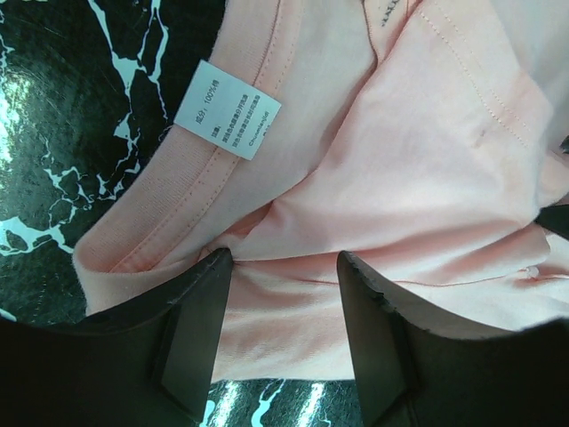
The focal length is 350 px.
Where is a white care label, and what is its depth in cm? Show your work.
Location: (224, 110)
Opposite edges: (187, 90), (265, 132)
Size in pixels = sqrt((265 - 187)^2 + (132 - 90)^2) = 89 px
Physical size: about 3.3 cm
Depth = focal length * physical size / size in pixels = 350 * 3.3 / 89 = 13.0 cm
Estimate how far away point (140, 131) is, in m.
0.124
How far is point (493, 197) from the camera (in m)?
0.213
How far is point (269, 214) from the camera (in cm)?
15.0
